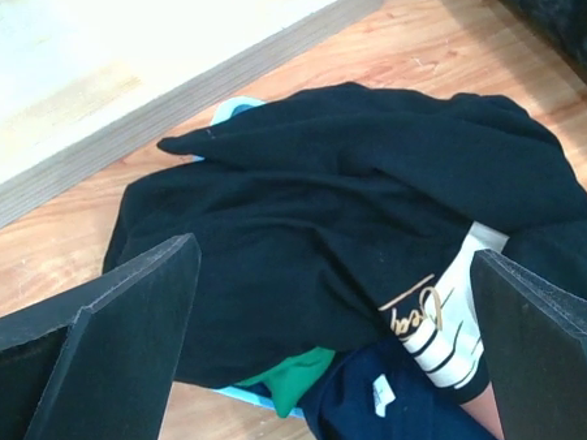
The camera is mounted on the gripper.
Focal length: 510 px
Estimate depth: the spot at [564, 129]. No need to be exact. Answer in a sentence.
Its depth is about 52 centimetres.
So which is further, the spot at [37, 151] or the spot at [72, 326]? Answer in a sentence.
The more distant is the spot at [37, 151].
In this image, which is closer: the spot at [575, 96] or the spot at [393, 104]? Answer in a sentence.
The spot at [393, 104] is closer to the camera.
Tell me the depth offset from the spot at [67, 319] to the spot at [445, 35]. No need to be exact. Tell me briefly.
Roughly 47 centimetres.
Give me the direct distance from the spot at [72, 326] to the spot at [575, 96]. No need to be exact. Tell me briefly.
Somewhere around 60 centimetres.
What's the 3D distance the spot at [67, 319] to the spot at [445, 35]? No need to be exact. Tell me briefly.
Roughly 56 centimetres.
